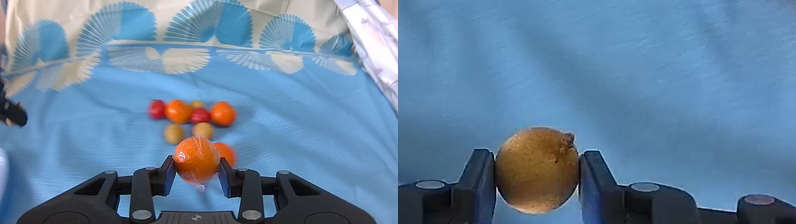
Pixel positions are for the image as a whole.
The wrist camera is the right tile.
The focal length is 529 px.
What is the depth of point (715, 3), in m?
0.322
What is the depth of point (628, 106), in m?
0.289
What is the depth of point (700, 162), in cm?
27.3
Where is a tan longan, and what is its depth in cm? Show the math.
Pixel: (536, 169)
Opposite edges: (537, 127), (537, 213)
Size in pixels = 213 - 127 = 86 px
Physical size ~ 2.3 cm
Depth = focal length * physical size / size in pixels = 529 * 2.3 / 86 = 14.1 cm
